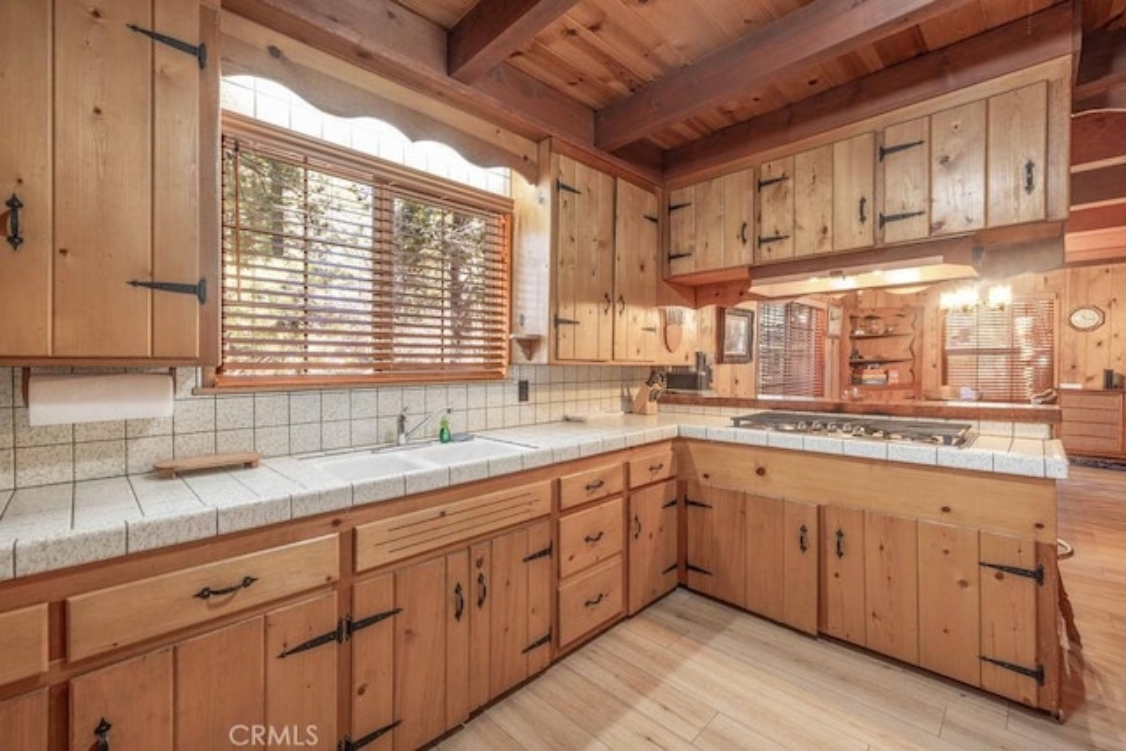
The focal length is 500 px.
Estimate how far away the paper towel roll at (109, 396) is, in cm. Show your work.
Endpoints: (27, 401), (174, 398)
True size: about 39.4 cm
Size in the image = sqrt((174 - 27)^2 + (401 - 398)^2) = 147 px
Distance from the camera = focal length * true size / size in the image = 500 * 39.4 / 147 = 134.0 cm
